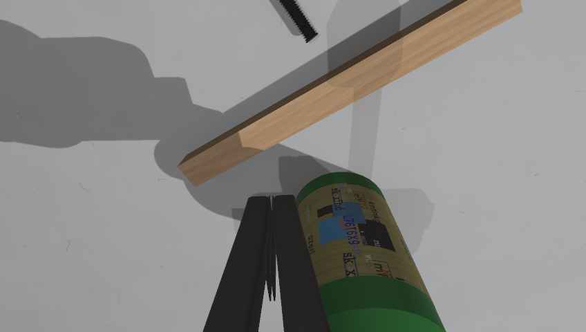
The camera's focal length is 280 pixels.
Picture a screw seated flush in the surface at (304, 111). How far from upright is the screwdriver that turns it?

roughly 0 deg

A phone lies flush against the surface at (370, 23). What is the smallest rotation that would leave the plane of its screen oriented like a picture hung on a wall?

roughly 90 deg

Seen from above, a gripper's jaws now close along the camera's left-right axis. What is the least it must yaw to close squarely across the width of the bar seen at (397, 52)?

roughly 57 deg

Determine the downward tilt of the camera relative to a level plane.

roughly 62 deg

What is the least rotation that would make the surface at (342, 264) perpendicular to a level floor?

roughly 0 deg

